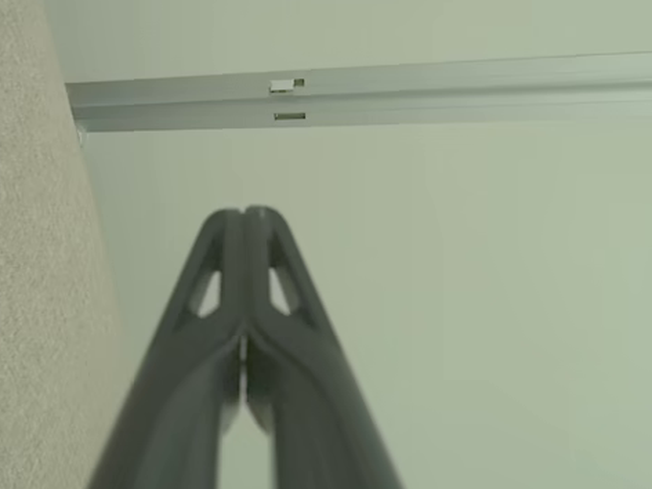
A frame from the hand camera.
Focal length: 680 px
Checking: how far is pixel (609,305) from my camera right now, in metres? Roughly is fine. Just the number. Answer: 0.84
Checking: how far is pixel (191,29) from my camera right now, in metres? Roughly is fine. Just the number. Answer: 0.62
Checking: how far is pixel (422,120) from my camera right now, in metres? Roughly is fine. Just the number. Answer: 0.69
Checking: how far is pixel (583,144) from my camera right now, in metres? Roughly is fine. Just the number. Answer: 0.72
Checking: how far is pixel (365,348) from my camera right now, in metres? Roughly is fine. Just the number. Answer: 0.85
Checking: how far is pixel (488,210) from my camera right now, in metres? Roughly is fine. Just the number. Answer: 0.76
